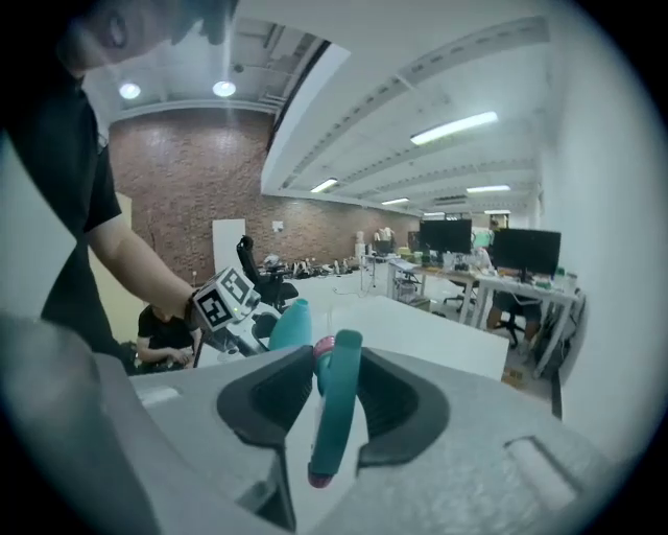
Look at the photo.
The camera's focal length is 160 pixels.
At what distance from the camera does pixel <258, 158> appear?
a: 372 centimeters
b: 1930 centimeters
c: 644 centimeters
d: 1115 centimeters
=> a
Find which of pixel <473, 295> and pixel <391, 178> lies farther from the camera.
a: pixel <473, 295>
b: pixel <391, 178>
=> b
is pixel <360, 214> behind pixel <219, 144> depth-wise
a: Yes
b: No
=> a
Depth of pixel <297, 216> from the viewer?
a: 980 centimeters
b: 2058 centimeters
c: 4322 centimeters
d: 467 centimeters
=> d
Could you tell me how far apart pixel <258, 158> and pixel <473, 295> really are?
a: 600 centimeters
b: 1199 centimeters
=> a
